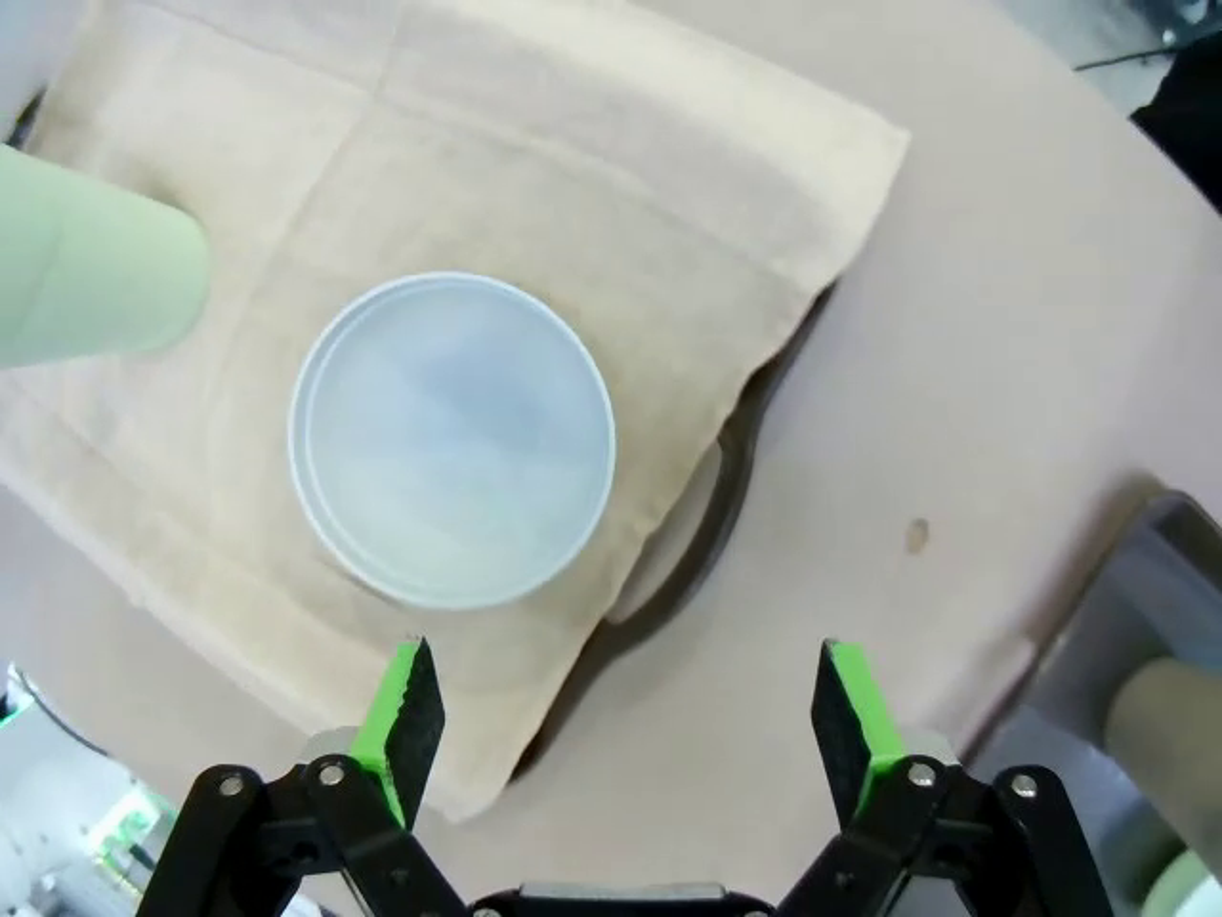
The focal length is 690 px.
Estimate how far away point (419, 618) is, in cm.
28.5
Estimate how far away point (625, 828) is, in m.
0.310
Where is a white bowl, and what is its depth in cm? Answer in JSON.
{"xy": [451, 425], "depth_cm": 26.5}
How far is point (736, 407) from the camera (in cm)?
25.6
